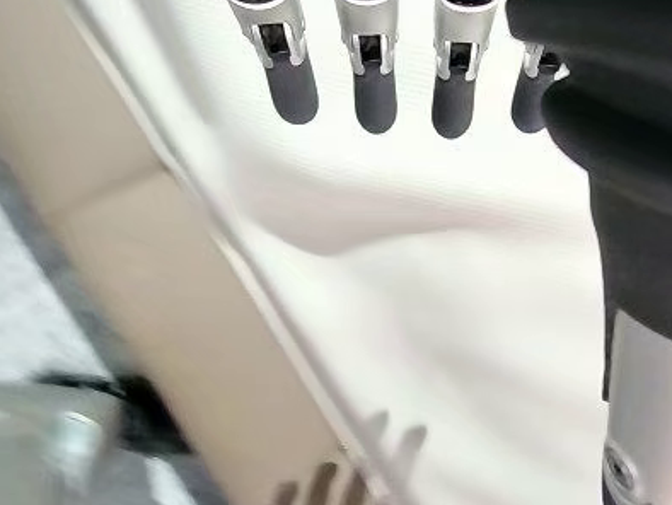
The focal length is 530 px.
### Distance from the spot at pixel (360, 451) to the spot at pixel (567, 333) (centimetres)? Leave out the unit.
15.6

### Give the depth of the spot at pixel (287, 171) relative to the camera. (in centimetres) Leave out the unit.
27.2

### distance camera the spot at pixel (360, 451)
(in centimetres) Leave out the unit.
33.1

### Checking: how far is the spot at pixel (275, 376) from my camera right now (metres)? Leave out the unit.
0.354

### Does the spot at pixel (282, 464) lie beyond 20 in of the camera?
No

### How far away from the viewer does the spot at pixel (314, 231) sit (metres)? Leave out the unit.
0.291

